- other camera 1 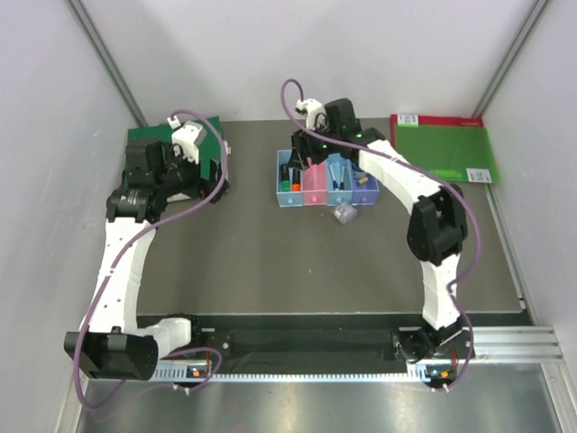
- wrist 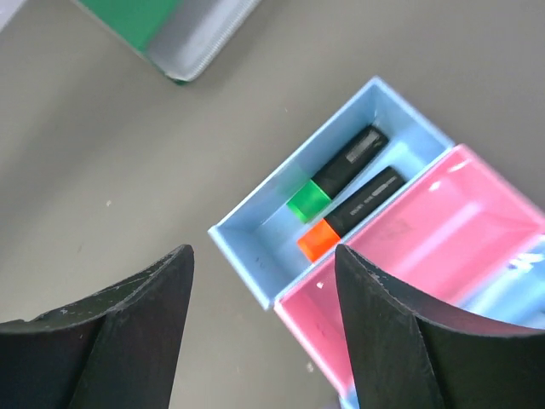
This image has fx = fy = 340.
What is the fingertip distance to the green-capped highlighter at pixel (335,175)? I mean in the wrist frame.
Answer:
~16.3 centimetres
